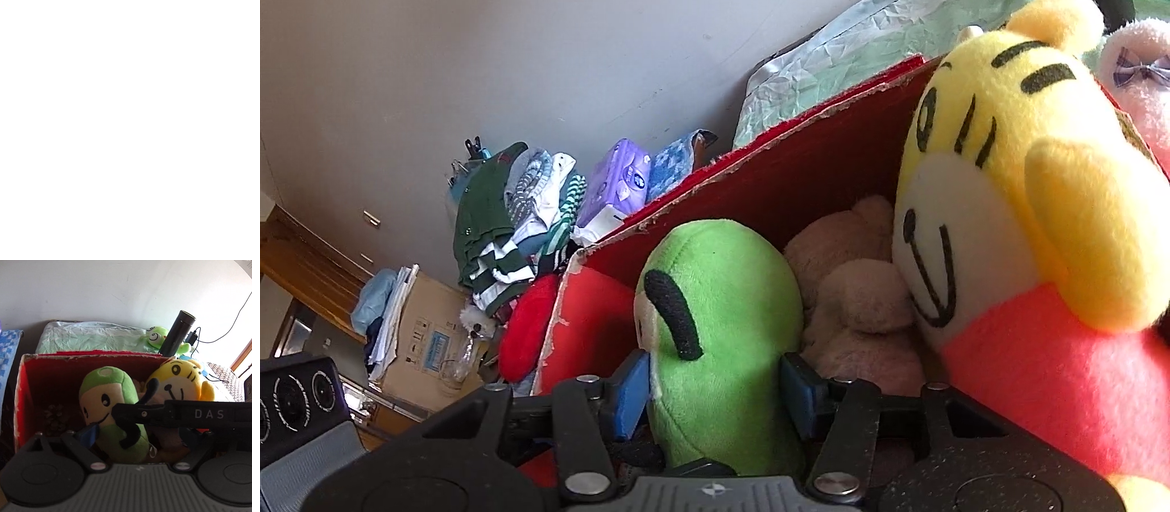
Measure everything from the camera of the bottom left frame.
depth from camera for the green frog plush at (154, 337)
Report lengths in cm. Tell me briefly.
53.7 centimetres.
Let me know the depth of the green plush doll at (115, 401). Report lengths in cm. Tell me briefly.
Its depth is about 15.5 centimetres.
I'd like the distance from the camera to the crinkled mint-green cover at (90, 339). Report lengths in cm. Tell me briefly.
Depth: 47.0 centimetres.
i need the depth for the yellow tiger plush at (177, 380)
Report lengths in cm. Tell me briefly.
Around 22.5 centimetres.
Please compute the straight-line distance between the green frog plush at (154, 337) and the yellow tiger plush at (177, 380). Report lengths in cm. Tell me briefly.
Estimated: 36.2 centimetres.
